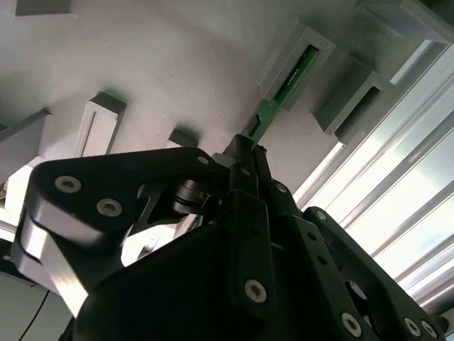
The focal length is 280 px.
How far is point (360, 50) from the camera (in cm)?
14.1
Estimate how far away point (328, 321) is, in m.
0.065
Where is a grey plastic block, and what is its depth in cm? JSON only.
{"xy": [277, 70], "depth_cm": 13.3}
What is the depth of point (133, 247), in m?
0.235
